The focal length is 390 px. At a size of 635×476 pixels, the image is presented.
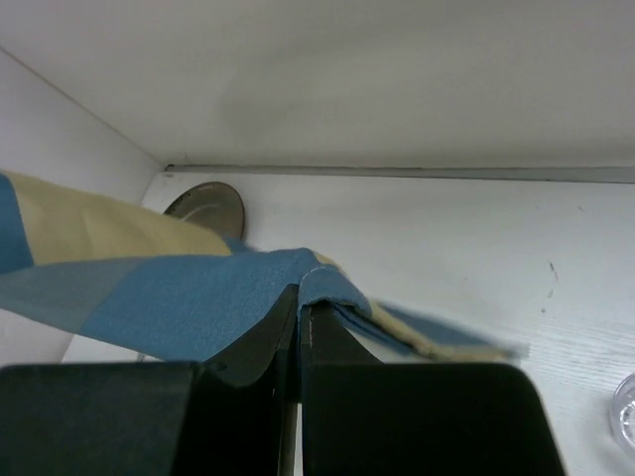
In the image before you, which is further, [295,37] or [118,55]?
[118,55]

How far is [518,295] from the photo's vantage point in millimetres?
453

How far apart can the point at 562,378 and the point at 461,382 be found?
18.01 inches

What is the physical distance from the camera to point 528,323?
0.436m

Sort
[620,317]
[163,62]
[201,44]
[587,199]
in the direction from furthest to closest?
[163,62], [201,44], [587,199], [620,317]

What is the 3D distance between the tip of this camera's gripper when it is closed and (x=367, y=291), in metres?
0.403

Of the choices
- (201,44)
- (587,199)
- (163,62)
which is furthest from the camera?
(163,62)

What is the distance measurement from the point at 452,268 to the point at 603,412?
21.0 centimetres

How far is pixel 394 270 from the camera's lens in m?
0.538

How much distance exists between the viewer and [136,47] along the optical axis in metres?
0.550

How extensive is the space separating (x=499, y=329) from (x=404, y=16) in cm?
34.9

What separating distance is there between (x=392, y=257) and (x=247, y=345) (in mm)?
476

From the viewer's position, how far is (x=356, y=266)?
0.567m

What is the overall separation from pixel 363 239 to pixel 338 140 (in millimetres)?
158

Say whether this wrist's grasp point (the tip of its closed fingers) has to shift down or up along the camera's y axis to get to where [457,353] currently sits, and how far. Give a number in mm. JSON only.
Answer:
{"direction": "down", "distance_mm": 108}

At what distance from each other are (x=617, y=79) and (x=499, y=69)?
0.343 feet

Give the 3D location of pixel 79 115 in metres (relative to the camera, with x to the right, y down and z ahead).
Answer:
(-0.485, -0.254, 0.785)

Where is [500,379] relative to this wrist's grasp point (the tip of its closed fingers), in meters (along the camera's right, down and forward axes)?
(0.021, -0.007, -0.116)

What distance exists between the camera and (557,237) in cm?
46.0

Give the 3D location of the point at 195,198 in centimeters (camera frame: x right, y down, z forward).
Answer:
(-24.9, -8.5, 78.9)

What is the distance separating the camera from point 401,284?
52.5 cm

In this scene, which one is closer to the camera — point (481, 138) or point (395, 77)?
point (395, 77)

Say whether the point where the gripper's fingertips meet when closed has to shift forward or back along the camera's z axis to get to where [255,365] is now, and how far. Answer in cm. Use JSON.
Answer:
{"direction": "back", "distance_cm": 7.5}

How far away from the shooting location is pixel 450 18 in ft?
1.184

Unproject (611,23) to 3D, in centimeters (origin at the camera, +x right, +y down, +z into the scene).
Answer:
(24.2, -18.0, 32.2)

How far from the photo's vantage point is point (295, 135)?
0.632 metres

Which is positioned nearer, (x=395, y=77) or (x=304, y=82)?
(x=395, y=77)
